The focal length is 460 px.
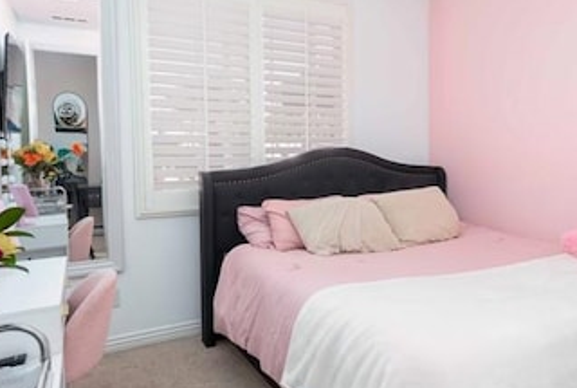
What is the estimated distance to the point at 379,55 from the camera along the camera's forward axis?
11.7 ft

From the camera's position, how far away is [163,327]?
3111 millimetres

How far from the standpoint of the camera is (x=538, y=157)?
287 cm

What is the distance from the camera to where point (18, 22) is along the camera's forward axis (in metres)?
2.71

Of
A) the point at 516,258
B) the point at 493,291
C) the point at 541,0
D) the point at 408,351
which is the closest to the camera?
the point at 408,351

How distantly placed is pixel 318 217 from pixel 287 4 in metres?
1.58

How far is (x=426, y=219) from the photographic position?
9.46ft

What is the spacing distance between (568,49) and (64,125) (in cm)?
306

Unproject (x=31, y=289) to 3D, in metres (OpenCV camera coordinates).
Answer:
(-0.79, 0.30, 1.58)

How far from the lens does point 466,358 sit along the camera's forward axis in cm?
120

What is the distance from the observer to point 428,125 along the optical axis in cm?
381

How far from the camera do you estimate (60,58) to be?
282 centimetres

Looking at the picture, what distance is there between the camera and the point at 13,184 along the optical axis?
8.84ft

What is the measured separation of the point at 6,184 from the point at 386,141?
253 cm

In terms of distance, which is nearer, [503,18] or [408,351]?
[408,351]

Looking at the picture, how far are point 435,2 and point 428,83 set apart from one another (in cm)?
67

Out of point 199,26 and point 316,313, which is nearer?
point 316,313

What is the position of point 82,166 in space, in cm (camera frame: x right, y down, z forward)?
(-117, -16, 287)

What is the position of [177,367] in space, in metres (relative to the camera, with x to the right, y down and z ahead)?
(-0.59, 0.97, 2.73)

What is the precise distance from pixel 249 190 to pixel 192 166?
1.34 ft

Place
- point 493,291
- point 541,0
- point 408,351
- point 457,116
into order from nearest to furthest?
1. point 408,351
2. point 493,291
3. point 541,0
4. point 457,116

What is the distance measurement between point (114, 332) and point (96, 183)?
919 mm

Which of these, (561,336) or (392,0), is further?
(392,0)
